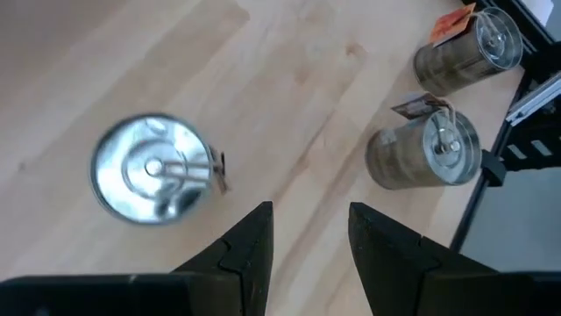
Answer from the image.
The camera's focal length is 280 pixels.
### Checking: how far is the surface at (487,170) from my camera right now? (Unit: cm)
Around 40.4 cm.

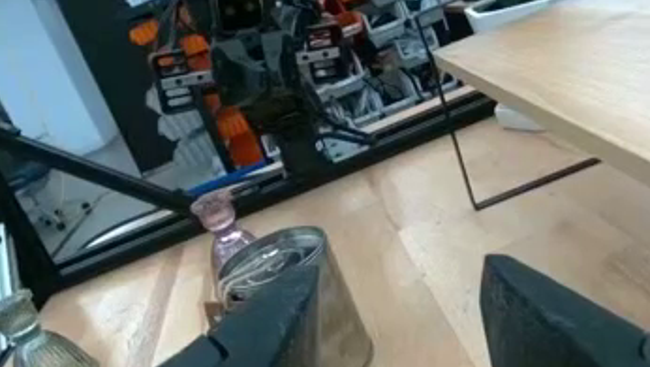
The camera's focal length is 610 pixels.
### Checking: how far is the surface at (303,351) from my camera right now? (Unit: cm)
Around 8.3 cm.

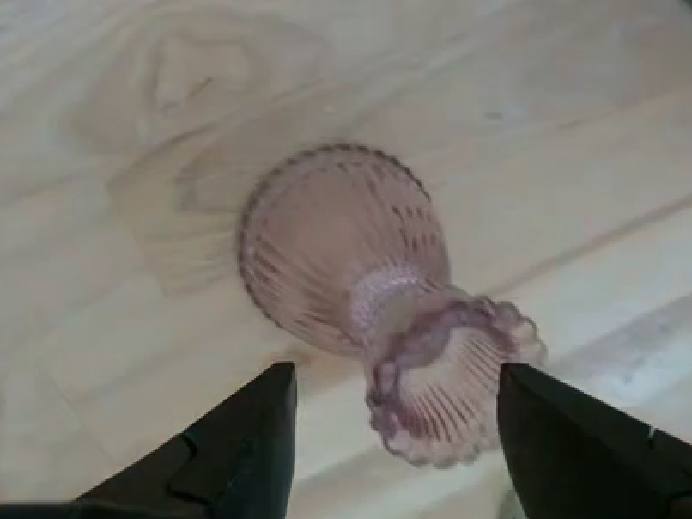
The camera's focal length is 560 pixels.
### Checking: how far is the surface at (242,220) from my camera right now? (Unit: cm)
Around 18.1 cm.

